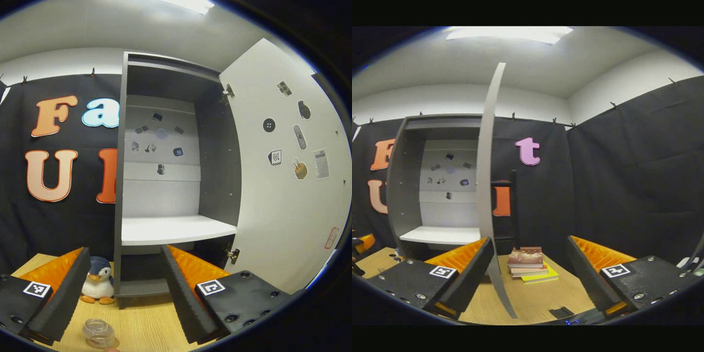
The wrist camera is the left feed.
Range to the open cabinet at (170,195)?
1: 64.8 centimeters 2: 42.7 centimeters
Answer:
1
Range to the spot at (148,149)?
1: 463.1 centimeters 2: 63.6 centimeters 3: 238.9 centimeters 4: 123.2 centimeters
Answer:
2
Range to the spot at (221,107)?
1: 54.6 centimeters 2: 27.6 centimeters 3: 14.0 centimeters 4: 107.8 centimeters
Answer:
1
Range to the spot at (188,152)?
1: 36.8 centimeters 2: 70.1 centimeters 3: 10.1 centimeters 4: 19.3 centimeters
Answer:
2
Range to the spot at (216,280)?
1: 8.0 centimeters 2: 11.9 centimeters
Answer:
1
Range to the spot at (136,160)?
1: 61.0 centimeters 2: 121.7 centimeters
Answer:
1
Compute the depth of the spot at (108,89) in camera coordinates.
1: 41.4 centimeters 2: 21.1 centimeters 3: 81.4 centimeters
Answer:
3
